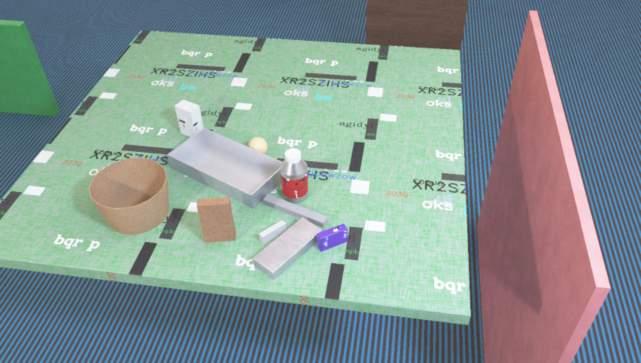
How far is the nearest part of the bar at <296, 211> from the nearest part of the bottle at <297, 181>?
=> Around 1.0 cm.
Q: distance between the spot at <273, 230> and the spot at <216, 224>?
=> Around 10.6 cm.
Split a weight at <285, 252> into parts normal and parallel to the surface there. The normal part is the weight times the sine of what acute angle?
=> Around 90°.
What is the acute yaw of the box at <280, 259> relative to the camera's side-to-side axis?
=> Around 49°.
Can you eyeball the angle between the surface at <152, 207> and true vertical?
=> Around 7°.
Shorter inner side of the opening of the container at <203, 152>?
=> Around 10.8 cm.
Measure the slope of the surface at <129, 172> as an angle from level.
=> Around 82°.
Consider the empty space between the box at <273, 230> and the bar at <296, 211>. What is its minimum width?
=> Around 3.6 cm.
